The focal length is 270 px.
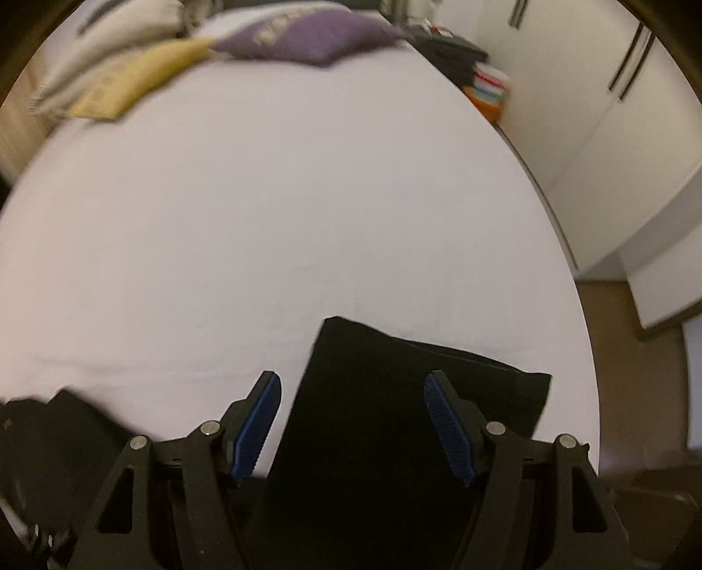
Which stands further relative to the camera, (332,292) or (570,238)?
(570,238)

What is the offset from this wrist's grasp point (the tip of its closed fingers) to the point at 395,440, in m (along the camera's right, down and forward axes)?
(0.028, 0.054, 0.034)

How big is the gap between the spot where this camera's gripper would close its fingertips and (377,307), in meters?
0.120

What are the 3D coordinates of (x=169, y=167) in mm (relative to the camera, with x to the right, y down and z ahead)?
(-282, -212, 313)

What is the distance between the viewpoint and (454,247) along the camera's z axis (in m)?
0.274

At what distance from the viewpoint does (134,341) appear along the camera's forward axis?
0.209 m

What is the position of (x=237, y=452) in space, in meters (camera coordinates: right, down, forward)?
(-0.032, 0.042, 0.065)

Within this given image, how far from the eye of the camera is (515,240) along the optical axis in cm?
28.8

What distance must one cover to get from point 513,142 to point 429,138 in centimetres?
139.9

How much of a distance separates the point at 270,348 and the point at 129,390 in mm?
152

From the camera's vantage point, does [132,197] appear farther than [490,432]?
Yes

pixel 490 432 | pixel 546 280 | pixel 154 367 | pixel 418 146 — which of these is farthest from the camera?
pixel 418 146

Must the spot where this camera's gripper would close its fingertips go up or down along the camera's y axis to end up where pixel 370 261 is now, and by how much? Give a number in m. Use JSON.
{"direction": "up", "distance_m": 0.077}

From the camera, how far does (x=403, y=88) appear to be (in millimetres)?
443

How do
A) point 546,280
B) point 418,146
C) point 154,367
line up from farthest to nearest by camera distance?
point 418,146 → point 546,280 → point 154,367

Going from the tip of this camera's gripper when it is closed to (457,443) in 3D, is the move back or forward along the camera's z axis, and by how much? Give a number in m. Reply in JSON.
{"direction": "back", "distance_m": 0.054}

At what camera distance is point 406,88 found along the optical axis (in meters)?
0.446

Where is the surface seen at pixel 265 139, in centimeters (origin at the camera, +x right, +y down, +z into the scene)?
(-12.7, -24.5, 33.7)

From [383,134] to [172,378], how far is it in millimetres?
412

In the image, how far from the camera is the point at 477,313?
24.5 centimetres

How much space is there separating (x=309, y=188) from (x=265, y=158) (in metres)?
0.093

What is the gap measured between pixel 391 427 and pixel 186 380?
0.169m

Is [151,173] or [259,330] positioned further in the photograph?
[151,173]

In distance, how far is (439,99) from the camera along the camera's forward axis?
0.439 m

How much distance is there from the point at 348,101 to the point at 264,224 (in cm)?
32.3

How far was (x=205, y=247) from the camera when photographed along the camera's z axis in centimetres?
25.7

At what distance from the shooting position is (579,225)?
0.884 meters
